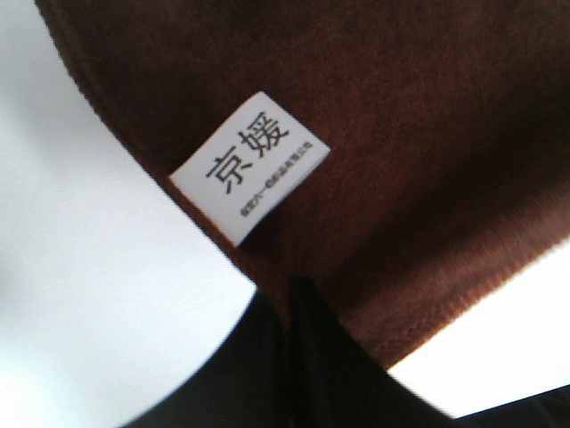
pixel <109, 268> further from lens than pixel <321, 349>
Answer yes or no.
yes

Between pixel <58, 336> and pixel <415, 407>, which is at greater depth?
pixel <58, 336>

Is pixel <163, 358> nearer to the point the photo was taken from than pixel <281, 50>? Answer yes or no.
no

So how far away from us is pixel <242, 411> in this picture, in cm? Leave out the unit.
6.2

